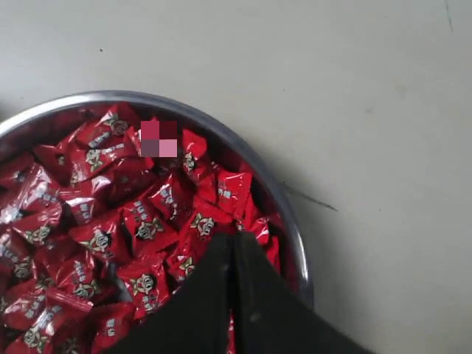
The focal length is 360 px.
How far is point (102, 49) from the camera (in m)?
0.267
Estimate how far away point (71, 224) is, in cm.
22.7
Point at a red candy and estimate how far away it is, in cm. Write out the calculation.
Position in the image: (102, 235)
Edge pixels: (92, 220), (110, 260)
Size in pixels = sqrt((110 - 92)^2 + (260 - 220)^2) = 44 px
True size: about 2.7 cm
Distance = focal length * true size / size in pixels = 360 * 2.7 / 44 = 22.1 cm
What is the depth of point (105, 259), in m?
0.217
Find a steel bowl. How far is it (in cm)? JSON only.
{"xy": [38, 125], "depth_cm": 22.5}
